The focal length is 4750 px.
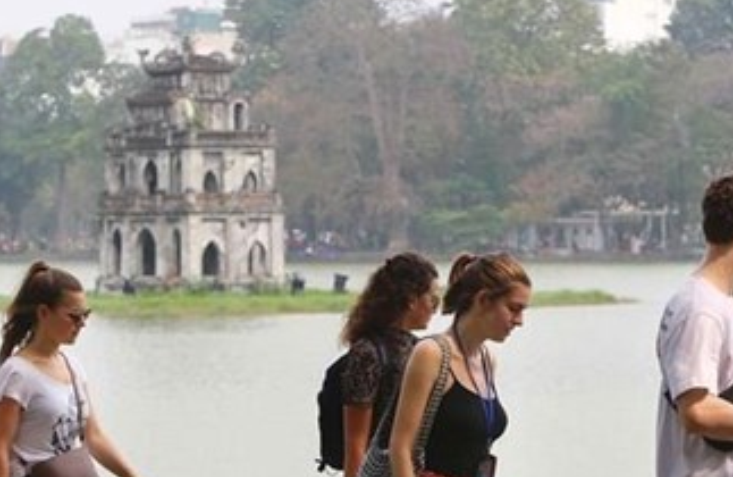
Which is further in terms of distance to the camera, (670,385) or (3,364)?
(3,364)

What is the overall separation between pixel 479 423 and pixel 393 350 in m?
0.65

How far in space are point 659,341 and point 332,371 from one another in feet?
6.20

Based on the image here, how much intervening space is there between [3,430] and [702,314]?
8.35ft

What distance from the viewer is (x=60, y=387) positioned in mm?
12065

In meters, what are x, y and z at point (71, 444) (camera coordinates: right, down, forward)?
(-0.75, 0.52, 12.13)

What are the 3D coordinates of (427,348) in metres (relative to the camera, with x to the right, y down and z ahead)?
(0.14, 0.25, 10.68)

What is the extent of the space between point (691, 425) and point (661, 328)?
32 cm

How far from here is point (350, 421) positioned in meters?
11.5

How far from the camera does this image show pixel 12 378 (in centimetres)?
1198

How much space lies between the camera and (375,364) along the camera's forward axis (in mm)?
11440

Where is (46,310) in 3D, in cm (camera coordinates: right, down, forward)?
(-80, 18, 1192)

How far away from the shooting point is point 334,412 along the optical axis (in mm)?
11759

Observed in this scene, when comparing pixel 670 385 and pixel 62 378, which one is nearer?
pixel 670 385

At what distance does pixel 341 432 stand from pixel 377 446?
2.30 feet

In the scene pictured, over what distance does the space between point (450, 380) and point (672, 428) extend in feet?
2.78

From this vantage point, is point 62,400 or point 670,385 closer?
point 670,385

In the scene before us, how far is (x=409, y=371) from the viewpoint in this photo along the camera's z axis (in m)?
10.7

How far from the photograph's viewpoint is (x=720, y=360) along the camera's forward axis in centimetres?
1001

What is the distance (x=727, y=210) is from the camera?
10.0 m

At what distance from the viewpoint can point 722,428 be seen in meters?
9.75
